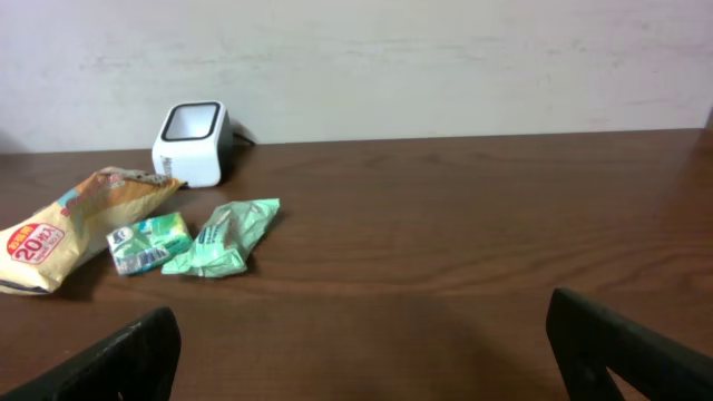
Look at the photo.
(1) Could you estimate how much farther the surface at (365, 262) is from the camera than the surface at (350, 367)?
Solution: 4 in
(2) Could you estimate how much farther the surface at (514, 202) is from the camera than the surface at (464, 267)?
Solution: 4 in
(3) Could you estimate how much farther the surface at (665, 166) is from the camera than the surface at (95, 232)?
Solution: 5 in
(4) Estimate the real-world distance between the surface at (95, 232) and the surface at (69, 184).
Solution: 9 in
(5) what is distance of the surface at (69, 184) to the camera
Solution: 21 in
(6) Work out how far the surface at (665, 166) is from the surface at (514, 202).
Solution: 10 in
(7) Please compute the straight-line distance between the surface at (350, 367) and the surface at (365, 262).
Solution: 4 in
